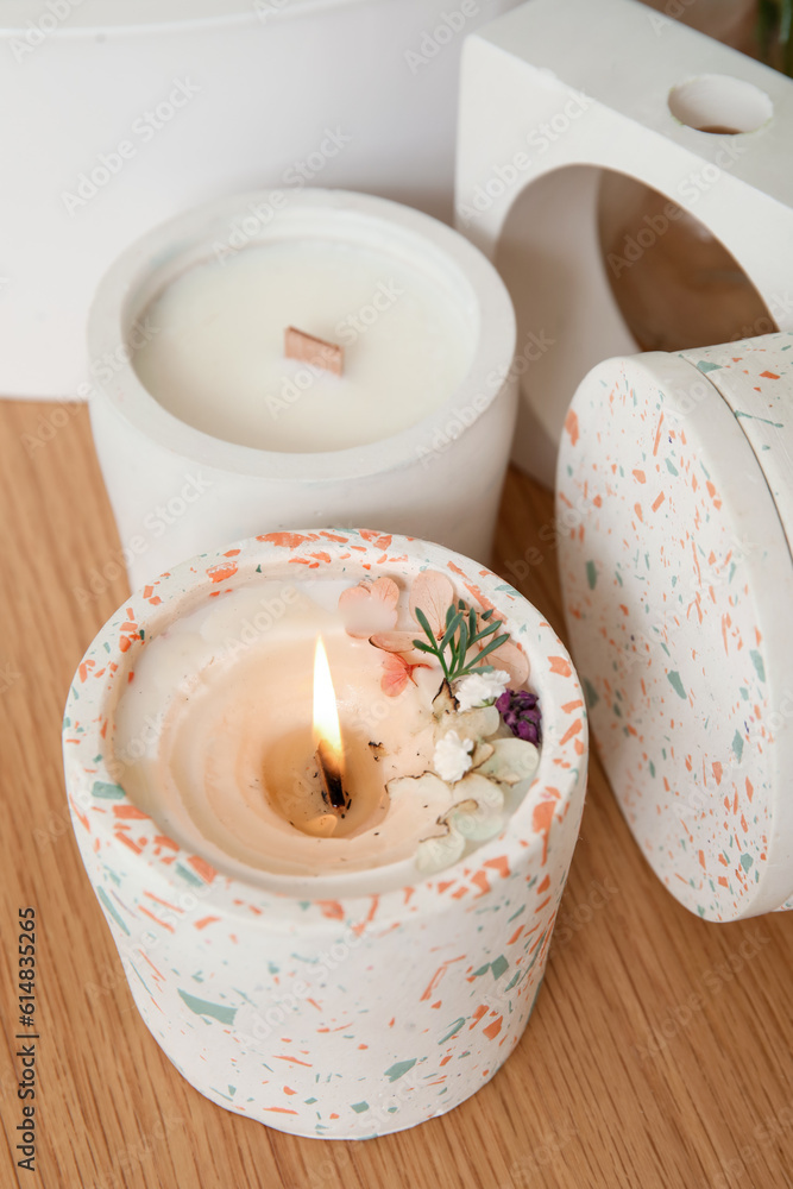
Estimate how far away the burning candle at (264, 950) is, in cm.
46.1
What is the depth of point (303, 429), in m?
0.522
